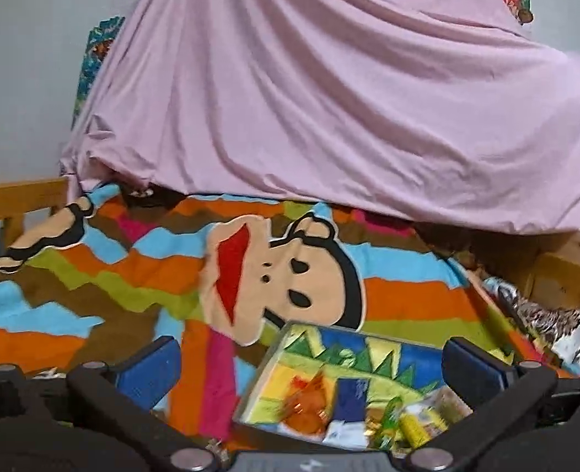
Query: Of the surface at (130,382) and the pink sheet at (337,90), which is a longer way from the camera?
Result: the pink sheet at (337,90)
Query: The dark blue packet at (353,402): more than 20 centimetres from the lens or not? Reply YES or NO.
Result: YES
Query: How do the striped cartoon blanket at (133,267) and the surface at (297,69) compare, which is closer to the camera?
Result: the striped cartoon blanket at (133,267)
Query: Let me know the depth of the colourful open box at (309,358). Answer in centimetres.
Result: 57.1 centimetres
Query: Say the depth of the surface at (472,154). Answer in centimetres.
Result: 80.6 centimetres
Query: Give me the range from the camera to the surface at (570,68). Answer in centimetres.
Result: 76.9 centimetres
